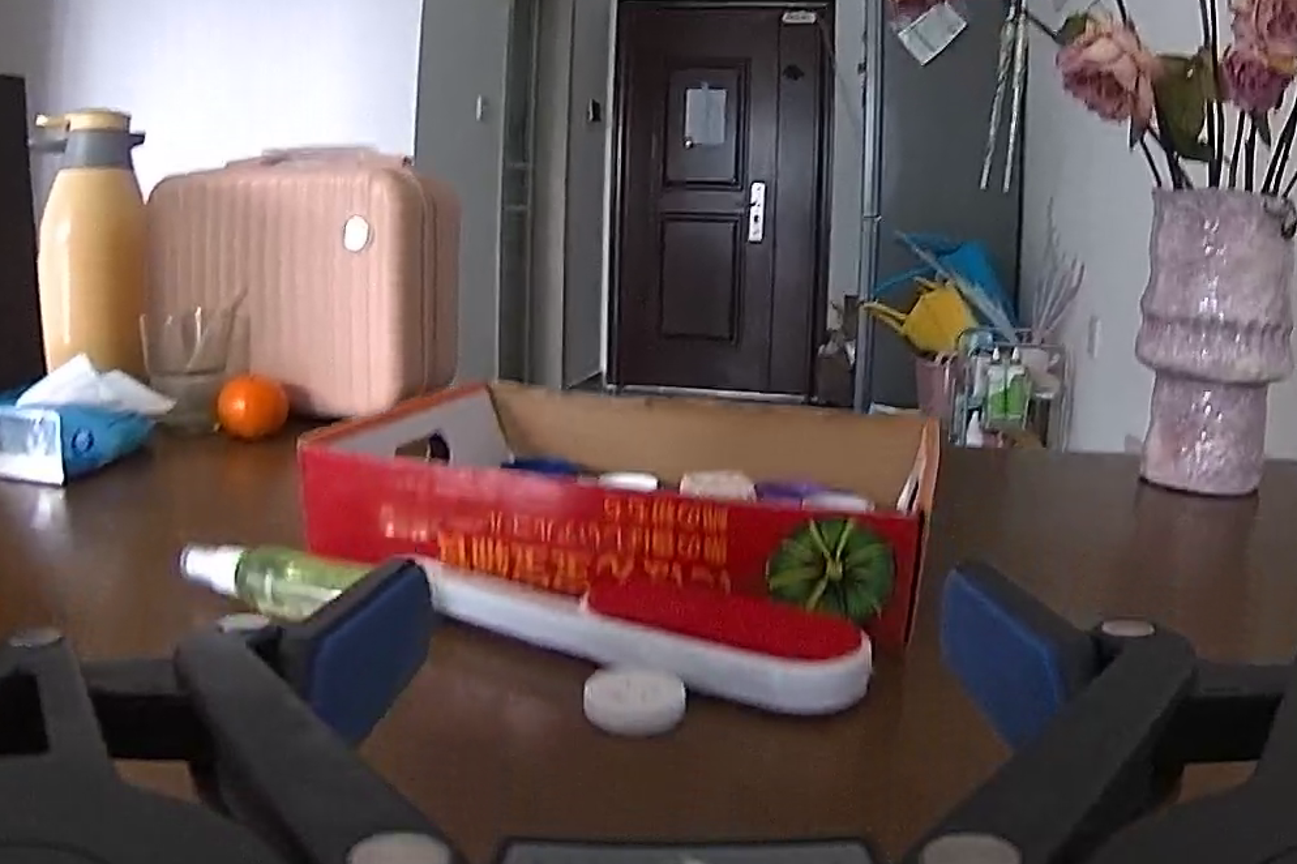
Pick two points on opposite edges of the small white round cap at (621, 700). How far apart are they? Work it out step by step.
Physical span ≈ 4.0 cm
Endpoints: (583, 700), (686, 700)
Span in pixels = 686 - 583 = 103 px
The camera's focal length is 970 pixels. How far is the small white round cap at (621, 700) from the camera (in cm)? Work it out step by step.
Distance from the camera = focal length × physical span / span in pixels = 970 × 4.0 / 103 = 37.7 cm
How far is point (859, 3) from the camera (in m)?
4.822
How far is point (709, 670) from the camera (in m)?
0.373
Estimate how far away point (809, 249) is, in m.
5.035
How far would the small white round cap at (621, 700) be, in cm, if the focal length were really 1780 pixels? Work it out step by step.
Distance from the camera = focal length × physical span / span in pixels = 1780 × 4.0 / 103 = 69.1 cm
